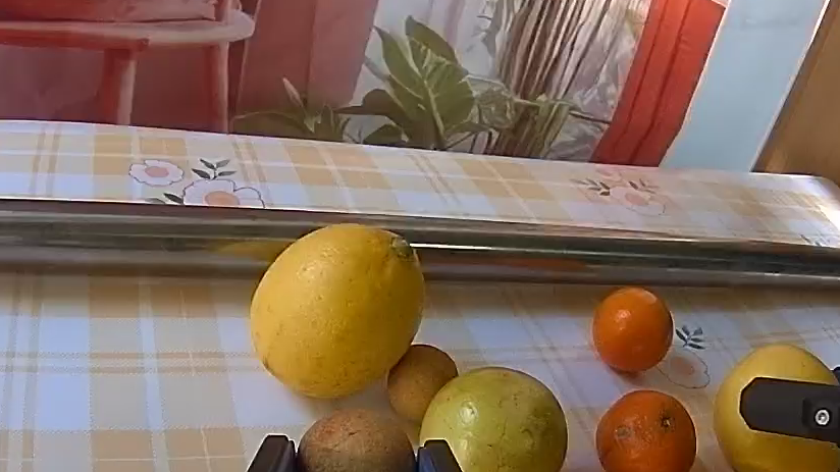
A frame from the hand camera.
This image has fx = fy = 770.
Which direction, right or left, gets the greenish-yellow fruit located at (x=504, y=424) over to the big lemon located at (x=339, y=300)? Left.
In terms of the image's left and right, which way does the small brown fruit located at (x=356, y=461) go to reach the greenish-yellow fruit located at (x=504, y=424)? Right.
The gripper's maximum opening is 10 centimeters. Is the big lemon too wide to go between the fingers? No.
To get the small brown fruit located at (x=356, y=461) onto the big lemon, is the required image direction down or up? Up.
In the image, should the greenish-yellow fruit located at (x=504, y=424) move up or down to reach the big lemon? Up.
The small brown fruit located at (x=356, y=461) stays put; to reach it, must the greenish-yellow fruit located at (x=504, y=424) move farther from the camera or closer to it? Closer.
in terms of distance from the camera, is the small brown fruit located at (x=356, y=461) farther or closer than the big lemon? Closer.
